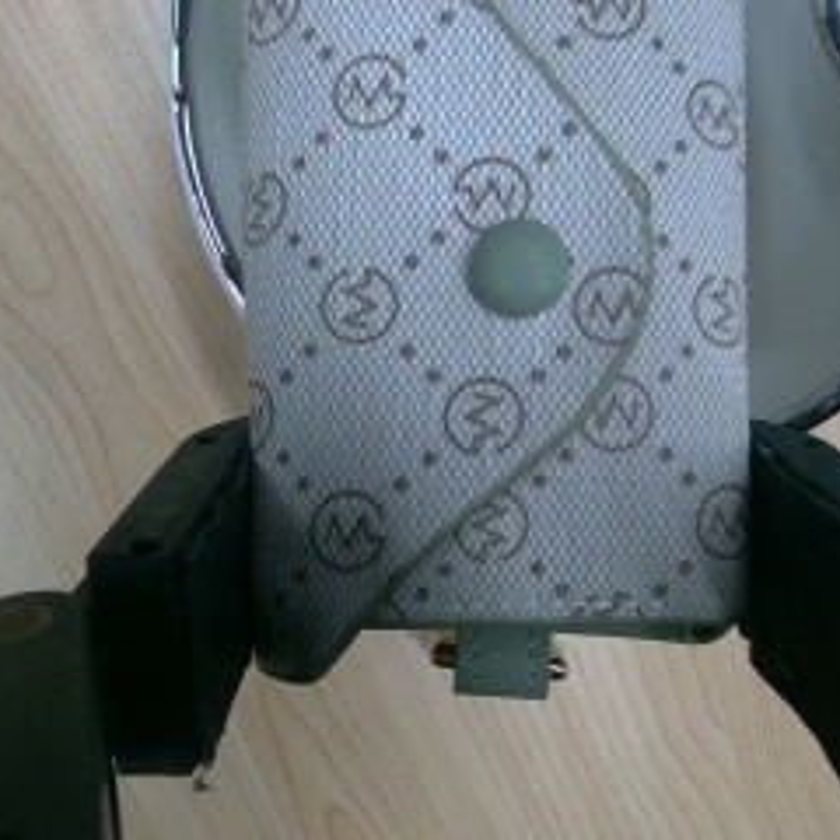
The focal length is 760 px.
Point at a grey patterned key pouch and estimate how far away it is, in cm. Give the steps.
Location: (498, 411)
Edge pixels: (253, 348), (743, 348)
Size in the image = 743 − 253 = 490 px
Actual size ≈ 5.1 cm
Distance from the camera = focal length × actual size ÷ size in the image = 760 × 5.1 ÷ 490 = 7.9 cm
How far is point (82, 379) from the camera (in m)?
0.190
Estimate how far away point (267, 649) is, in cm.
8.1
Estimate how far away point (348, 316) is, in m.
0.077
